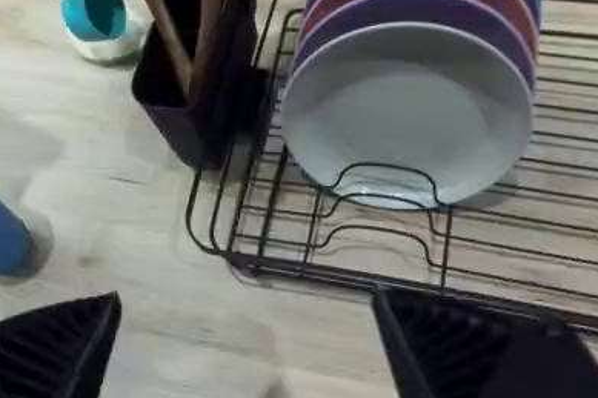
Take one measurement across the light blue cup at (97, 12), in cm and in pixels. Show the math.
Physical span ~ 6.1 cm
Opposite edges: (62, 12), (125, 12)
Span in pixels = 125 - 62 = 63 px
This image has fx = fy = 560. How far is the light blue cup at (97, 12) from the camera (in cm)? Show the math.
Depth = focal length * physical span / span in pixels = 560 * 6.1 / 63 = 54.2 cm
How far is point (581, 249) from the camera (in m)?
0.450
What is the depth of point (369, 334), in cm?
45.0
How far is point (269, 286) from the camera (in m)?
0.474
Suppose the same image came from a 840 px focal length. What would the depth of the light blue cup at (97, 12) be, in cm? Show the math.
Depth = focal length * physical span / span in pixels = 840 * 6.1 / 63 = 81.3 cm
